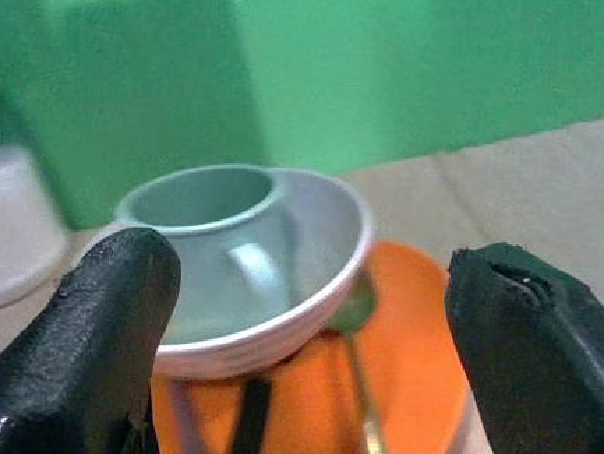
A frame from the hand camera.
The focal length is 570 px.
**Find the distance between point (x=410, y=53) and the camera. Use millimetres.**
441

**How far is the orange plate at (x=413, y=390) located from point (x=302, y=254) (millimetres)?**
88

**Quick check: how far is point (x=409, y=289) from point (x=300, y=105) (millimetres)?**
191

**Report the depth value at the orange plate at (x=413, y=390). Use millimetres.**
267

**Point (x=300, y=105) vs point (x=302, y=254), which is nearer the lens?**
point (x=302, y=254)

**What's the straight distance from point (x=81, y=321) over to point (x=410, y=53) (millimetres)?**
414

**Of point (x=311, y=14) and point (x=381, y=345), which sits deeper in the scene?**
point (x=311, y=14)

